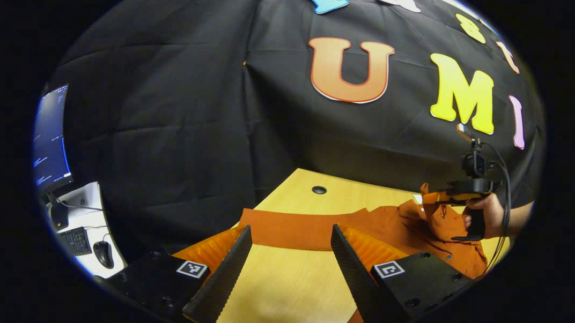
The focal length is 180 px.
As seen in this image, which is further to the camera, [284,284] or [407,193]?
[407,193]

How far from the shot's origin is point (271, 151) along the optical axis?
734mm

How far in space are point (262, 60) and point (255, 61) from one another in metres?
0.03

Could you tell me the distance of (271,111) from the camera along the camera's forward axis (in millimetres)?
663

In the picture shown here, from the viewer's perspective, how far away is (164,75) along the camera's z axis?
41.2cm

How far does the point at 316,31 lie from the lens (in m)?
0.48

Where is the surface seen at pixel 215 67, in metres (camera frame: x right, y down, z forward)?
(-0.281, -0.403, 0.519)

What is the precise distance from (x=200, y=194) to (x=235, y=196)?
159mm

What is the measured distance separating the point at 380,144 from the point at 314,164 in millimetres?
285

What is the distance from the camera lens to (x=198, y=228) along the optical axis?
64.3cm

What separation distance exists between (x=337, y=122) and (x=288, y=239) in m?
0.45

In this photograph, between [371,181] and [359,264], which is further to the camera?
[371,181]

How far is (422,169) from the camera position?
49.7 cm

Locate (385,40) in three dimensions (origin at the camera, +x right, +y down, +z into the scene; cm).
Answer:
(34.9, -49.9, 39.2)

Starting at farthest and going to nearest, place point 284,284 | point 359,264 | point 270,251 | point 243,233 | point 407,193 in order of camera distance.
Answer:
point 407,193, point 270,251, point 284,284, point 243,233, point 359,264

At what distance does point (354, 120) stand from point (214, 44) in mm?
635

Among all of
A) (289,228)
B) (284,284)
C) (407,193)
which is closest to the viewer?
(284,284)

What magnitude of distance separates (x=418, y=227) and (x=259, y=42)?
0.95m

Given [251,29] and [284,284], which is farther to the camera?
[251,29]

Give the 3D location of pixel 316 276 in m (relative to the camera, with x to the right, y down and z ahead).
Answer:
(0.045, 0.223, 0.229)

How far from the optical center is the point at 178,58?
0.41 metres

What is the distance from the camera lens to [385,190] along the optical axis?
1.906 feet

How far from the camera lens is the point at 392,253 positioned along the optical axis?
0.266 ft
